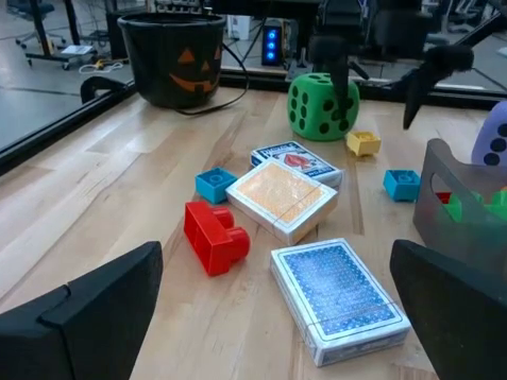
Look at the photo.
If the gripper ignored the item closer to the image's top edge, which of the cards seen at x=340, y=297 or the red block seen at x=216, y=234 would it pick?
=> the cards
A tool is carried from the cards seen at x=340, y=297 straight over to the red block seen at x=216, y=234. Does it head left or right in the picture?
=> left
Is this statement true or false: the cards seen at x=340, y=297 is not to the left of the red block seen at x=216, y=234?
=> true
